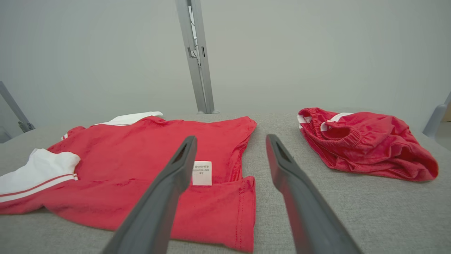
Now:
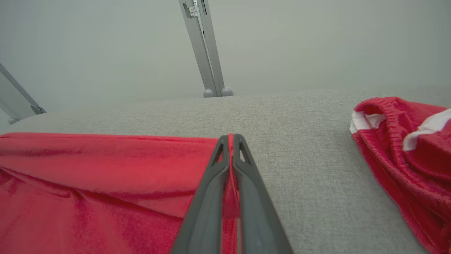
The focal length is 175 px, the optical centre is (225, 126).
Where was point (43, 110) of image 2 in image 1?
[32, 126]
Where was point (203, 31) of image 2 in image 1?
[200, 68]
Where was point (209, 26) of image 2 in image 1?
[205, 65]
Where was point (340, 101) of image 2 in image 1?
[295, 115]
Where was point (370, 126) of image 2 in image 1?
[306, 122]
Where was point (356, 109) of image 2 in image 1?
[298, 113]
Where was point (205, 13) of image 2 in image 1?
[204, 56]
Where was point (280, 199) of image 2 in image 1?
[264, 156]
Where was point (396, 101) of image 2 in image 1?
[317, 109]
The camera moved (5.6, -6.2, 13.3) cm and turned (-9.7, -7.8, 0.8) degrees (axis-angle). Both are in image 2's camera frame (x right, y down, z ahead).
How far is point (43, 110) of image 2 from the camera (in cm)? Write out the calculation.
In image 1: (32, 126)
Lens distortion: too large to triangulate
Depth by eye ≈ 92.2 cm
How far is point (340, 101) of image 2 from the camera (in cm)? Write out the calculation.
In image 1: (295, 115)
Lens distortion: small
With the camera's turn undone = (295, 115) rotated by (9.7, 7.8, -0.8) degrees = (326, 81)
Shift in y = 81 − 101 = -20 px
Pixels from centre = 81 − 126 = -45 px
Depth = (focal length × move down − pixels from centre × move ahead) ÷ shift = (175 × (-6.2) − (-45) × 13.3) ÷ (-20) = (-1085 − (-598.5)) ÷ (-20) = -486.5 ÷ (-20) = 24.3 cm
